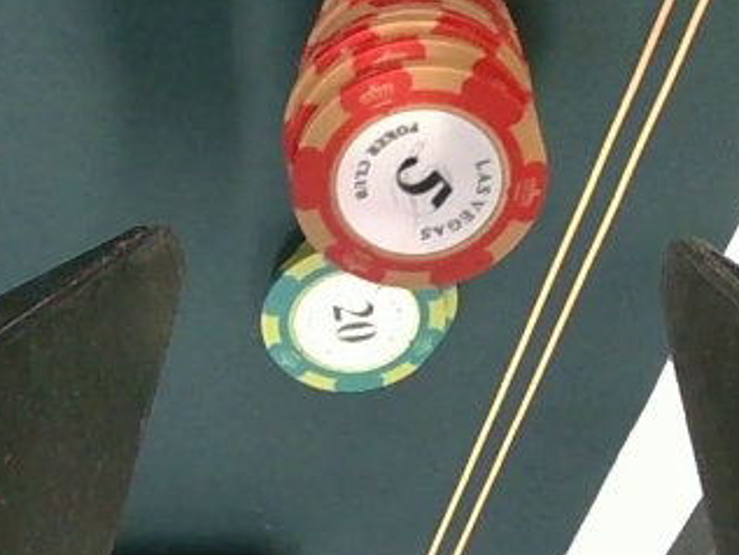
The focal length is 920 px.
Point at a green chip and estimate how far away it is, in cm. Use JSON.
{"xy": [341, 332], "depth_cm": 19.9}
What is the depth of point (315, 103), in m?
0.136
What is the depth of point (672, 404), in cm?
24.5
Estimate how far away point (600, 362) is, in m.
0.234
